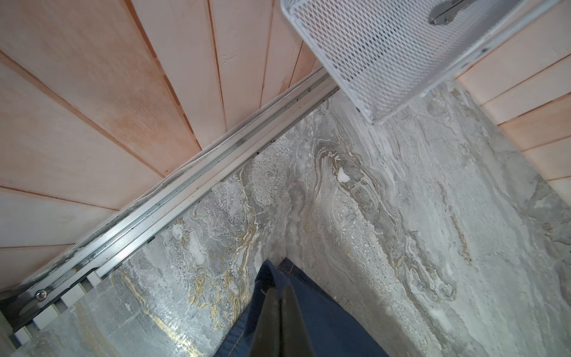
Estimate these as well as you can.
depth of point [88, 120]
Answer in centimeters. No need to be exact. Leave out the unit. 16
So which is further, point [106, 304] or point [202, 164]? point [202, 164]
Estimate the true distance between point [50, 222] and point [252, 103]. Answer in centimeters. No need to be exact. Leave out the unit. 27
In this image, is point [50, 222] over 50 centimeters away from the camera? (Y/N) N
